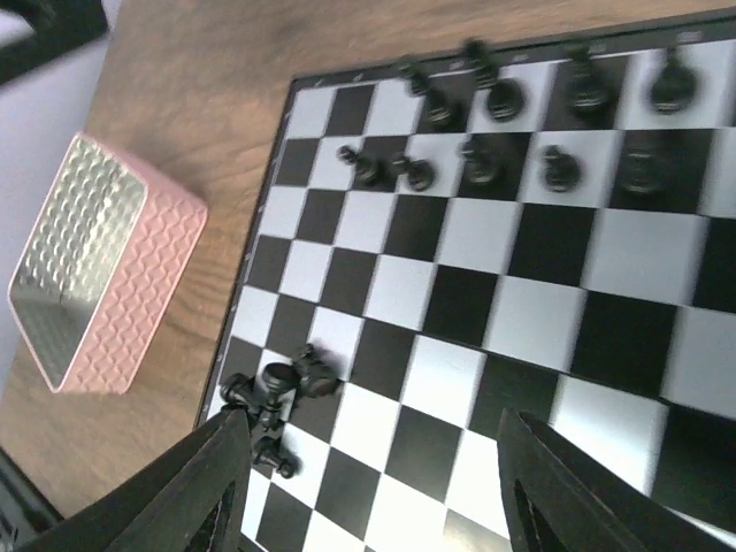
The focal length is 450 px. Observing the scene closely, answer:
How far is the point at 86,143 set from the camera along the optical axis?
41.2cm

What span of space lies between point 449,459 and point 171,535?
0.14 meters

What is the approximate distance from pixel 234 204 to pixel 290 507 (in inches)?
8.20

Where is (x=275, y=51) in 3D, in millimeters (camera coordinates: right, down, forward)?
(-69, -172, 341)

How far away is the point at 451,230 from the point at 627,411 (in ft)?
0.32

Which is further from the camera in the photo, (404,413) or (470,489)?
(404,413)

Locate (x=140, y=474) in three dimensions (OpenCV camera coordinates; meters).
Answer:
(-0.033, 0.029, 0.065)

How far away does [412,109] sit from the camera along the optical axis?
23.1 centimetres

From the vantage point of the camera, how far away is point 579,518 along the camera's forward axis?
0.06 meters

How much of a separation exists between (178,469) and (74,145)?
1.447 ft

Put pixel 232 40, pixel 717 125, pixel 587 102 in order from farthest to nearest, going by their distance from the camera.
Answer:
1. pixel 232 40
2. pixel 587 102
3. pixel 717 125

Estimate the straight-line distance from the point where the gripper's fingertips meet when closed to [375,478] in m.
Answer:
0.12

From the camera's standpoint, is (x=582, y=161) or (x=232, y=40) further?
(x=232, y=40)

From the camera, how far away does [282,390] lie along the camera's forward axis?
0.23 m

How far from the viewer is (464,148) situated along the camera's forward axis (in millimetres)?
184

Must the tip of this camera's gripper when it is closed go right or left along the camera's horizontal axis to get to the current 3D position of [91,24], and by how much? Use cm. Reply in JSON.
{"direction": "left", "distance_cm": 8.6}

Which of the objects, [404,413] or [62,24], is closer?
[62,24]

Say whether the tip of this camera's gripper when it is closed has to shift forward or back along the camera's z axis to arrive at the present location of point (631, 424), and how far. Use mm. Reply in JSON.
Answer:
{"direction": "forward", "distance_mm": 55}

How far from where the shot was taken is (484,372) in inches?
7.15

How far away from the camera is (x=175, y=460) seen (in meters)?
0.07

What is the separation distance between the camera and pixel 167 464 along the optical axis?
0.07 m

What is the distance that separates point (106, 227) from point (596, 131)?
17.26 inches

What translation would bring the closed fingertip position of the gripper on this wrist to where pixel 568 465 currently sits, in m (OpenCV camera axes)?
(0.029, -0.006, -0.027)

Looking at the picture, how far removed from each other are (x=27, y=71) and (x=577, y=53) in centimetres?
17.4

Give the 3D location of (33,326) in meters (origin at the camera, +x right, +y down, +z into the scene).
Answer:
(-0.295, 0.045, 0.394)

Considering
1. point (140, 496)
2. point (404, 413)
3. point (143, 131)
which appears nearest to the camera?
point (140, 496)

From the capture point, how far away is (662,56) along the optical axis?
167 mm
